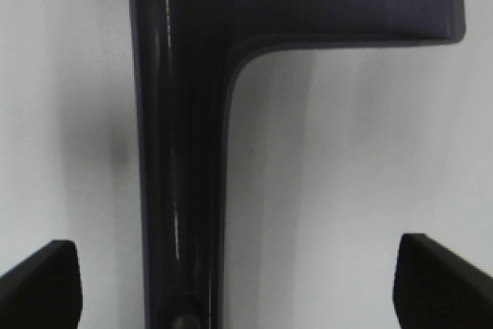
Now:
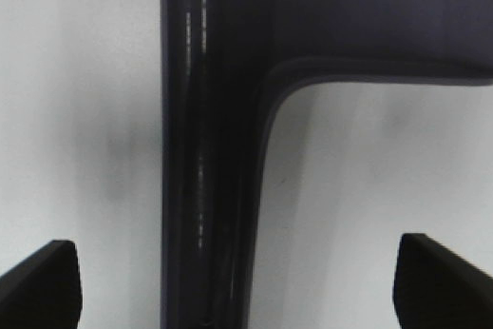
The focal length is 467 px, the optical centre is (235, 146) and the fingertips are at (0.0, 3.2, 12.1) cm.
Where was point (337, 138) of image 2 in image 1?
[296, 110]
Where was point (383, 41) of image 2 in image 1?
[330, 17]
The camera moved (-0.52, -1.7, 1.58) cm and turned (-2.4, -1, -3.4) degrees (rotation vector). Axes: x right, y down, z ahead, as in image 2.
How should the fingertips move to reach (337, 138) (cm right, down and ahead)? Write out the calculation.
Match in image 1: (296, 110)
Lens distortion: small
Corrected for the turn = (296, 110) rotated by (2.4, 1, 3.4) degrees = (307, 94)
Shift in y = 94 - 138 = -44 px
Pixels from centre = 94 - 146 = -52 px
Depth = (focal length × move down - pixels from centre × move ahead) / shift = (467 × (-1.7) - (-52) × 1.58) / (-44) = (-793.9 - (-82.16)) / (-44) = -711.74 / (-44) = 16.2 cm
Right of the camera = (x - centre x) × depth / focal length = (337 - 235) × 16.2 / 467 = 3.5 cm
Down from the camera = (y - centre y) × depth / focal length = (138 - 146) × 16.2 / 467 = -0.3 cm
Offset = (right, down, depth) - fingertips = (3.5, -0.3, 16.2) - (0.0, 3.2, 12.1) = (3.5, -3.5, 4.1) cm
Would the fingertips close on that exact spot? no
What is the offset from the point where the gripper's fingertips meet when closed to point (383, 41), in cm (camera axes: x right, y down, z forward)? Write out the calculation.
Match in image 1: (330, 17)
Lens distortion: small
Corrected for the turn = (330, 17) rotated by (2.4, 1, 3.4) degrees = (348, 1)
Shift in y = 1 - 41 = -40 px
Pixels from centre = 1 - 146 = -145 px
Depth = (focal length × move down - pixels from centre × move ahead) / shift = (467 × (-1.7) - (-145) × 1.58) / (-40) = (-793.9 - (-229.1)) / (-40) = -564.8 / (-40) = 14.1 cm
Right of the camera = (x - centre x) × depth / focal length = (383 - 235) × 14.1 / 467 = 4.5 cm
Down from the camera = (y - centre y) × depth / focal length = (41 - 146) × 14.1 / 467 = -3.2 cm
Offset = (right, down, depth) - fingertips = (4.5, -3.2, 14.1) - (0.0, 3.2, 12.1) = (4.5, -6.4, 2.0) cm
Would the fingertips close on that exact spot? no
